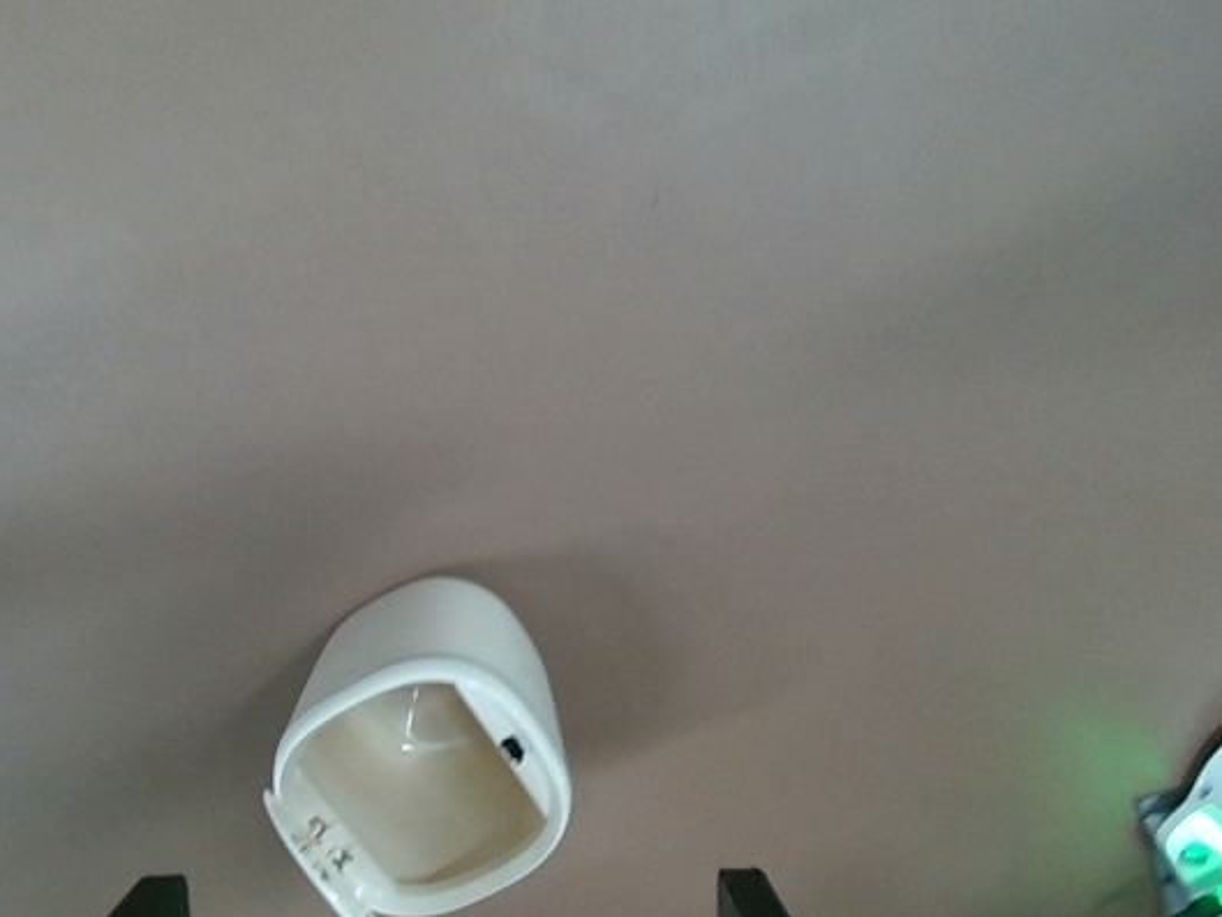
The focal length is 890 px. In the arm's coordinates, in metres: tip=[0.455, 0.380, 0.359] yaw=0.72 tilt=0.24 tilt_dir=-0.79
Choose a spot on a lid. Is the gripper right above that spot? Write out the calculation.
Lid: pixel (322, 844)
Where the gripper would land: (493, 417)
Gap right in the image ≈ -0.086 m
Gap up in the image ≈ -0.176 m
Image right, in the arm's axes = (cos(yaw), sin(yaw)) = (cos(0.72), sin(0.72)) = (0.752, 0.659)
Image up, in the arm's axes = (-sin(yaw), cos(yaw)) = (-0.659, 0.752)
Move = gap right * image right + gap up * image up = -0.086 * (0.752, 0.659) + (-0.176) * (-0.659, 0.752) = (0.051, -0.189) m
Target = tip + move = (0.455, 0.380) + (0.051, -0.189) = (0.506, 0.191) m
Distance to move = sqrt(0.051^2 + (-0.189)^2) = 0.196 m
Lined up (within 0.02 m)? 0.196 >= 0.02, so no
